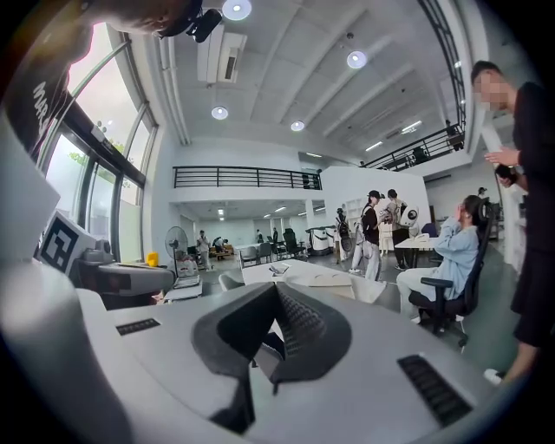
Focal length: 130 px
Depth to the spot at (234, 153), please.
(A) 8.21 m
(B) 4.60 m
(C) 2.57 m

B

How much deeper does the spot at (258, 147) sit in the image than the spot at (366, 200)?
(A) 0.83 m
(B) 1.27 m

B

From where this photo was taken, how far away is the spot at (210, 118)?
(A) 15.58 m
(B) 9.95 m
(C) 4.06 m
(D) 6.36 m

C

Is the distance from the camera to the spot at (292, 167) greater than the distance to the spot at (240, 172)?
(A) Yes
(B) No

A

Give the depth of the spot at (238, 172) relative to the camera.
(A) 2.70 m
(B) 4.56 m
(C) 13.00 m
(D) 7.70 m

B

